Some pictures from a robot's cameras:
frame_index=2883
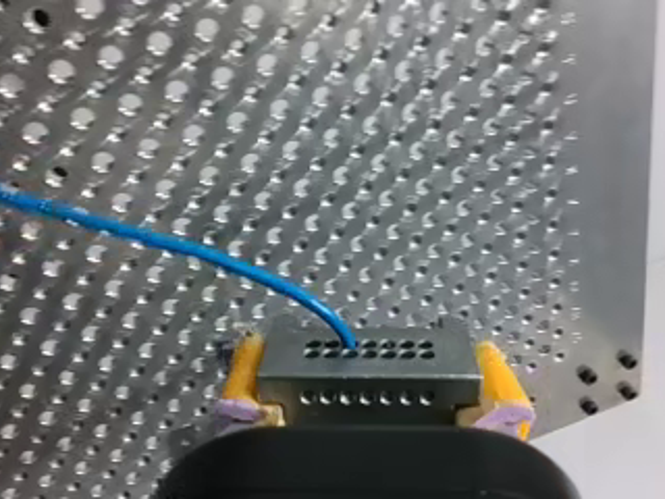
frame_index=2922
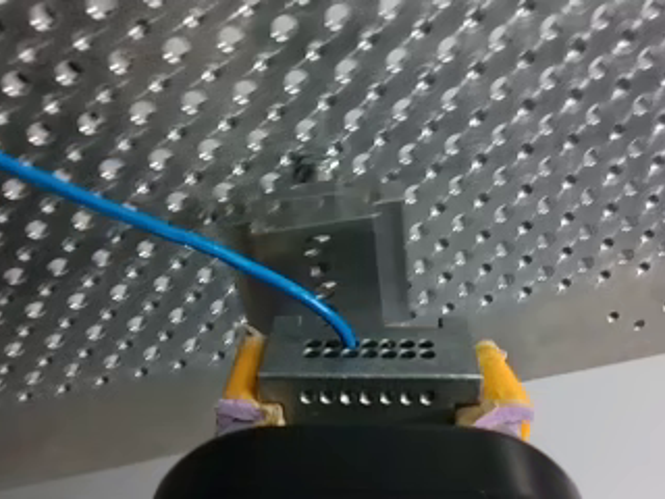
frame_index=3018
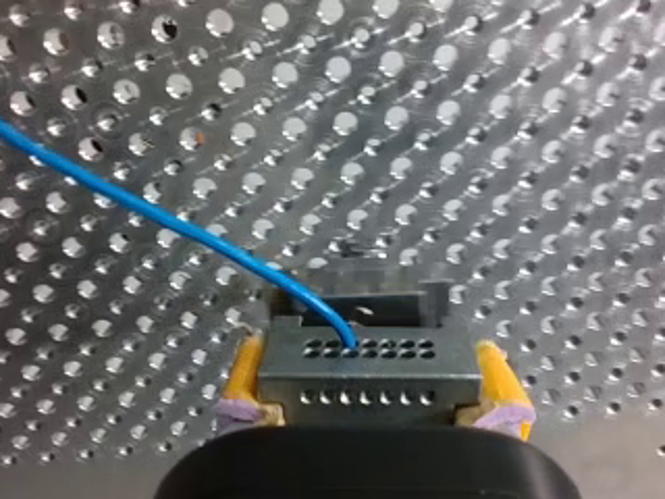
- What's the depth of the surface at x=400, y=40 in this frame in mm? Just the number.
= 229
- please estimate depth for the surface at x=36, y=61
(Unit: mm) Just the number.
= 239
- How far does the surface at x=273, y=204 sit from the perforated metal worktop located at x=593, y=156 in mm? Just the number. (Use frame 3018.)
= 129
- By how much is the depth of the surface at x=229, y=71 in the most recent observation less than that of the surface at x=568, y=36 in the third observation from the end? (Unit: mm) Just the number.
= 63
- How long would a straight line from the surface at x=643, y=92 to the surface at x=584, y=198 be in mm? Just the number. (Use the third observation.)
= 45
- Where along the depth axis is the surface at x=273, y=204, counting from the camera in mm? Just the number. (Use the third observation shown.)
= 258
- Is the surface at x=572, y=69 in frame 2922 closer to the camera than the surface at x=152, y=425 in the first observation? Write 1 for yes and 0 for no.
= 1
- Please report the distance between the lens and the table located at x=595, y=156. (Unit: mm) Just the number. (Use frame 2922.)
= 274
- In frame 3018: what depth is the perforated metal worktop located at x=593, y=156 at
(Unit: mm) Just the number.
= 244
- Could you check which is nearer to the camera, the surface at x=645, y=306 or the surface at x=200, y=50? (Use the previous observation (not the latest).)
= surface at x=200, y=50
